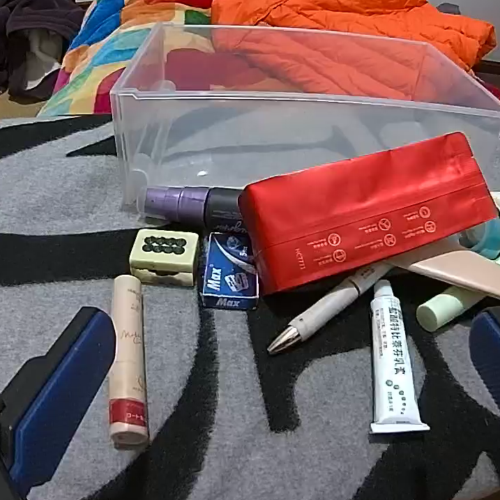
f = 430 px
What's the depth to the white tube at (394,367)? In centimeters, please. approx. 17 cm
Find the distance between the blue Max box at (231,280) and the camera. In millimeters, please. approx. 210 mm
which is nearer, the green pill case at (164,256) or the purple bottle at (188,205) the green pill case
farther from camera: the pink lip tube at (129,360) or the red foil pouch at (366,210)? the red foil pouch
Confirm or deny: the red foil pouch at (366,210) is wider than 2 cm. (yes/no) yes
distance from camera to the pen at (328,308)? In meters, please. approx. 0.20 m
